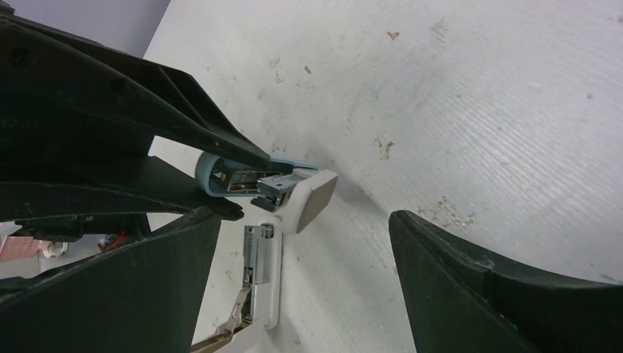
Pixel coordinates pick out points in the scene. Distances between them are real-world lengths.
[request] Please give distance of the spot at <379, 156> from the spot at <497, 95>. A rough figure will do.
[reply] Roughly 4 in
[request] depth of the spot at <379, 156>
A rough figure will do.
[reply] Roughly 10 in
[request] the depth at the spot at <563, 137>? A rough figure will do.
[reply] Roughly 7 in
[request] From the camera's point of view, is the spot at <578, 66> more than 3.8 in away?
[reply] Yes
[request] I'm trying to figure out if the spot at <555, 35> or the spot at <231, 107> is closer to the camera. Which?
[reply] The spot at <555, 35>
